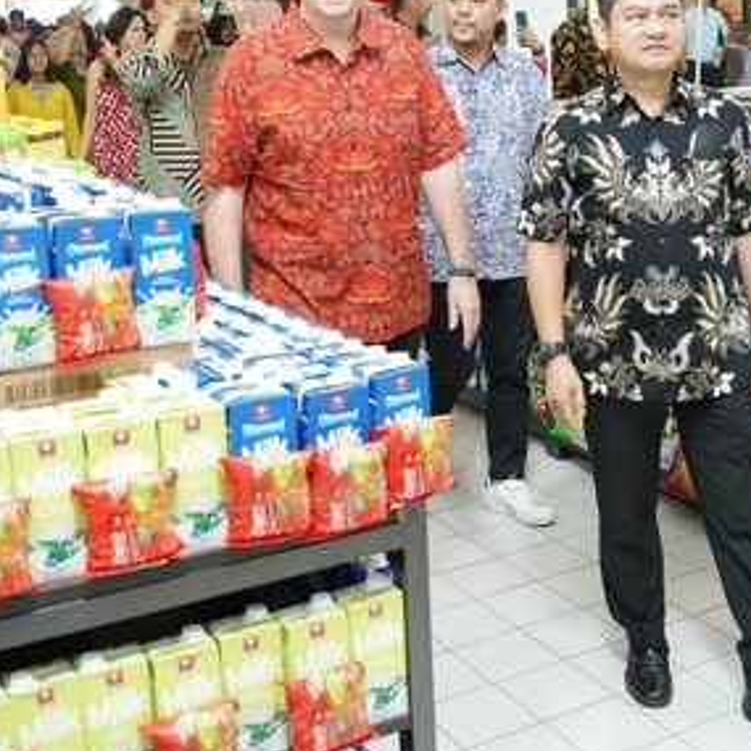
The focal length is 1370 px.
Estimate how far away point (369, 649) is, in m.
2.383
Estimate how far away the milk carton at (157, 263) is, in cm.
241.2
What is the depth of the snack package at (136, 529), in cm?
210.9
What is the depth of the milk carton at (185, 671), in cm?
221.1
